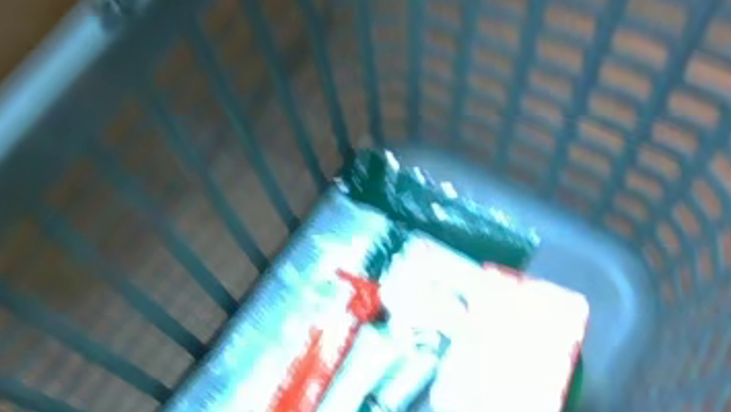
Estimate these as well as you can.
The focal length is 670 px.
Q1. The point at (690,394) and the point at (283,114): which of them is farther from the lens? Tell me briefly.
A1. The point at (283,114), it's more distant.

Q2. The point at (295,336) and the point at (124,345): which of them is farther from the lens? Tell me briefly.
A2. The point at (295,336), it's more distant.

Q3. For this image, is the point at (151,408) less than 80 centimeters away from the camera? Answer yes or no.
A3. Yes

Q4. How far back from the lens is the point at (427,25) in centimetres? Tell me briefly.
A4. I'd say 38.3 centimeters.

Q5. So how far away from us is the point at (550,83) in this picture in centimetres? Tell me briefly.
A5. Around 37.2 centimeters.

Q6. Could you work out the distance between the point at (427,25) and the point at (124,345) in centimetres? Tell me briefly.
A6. About 24.3 centimeters, straight-line.

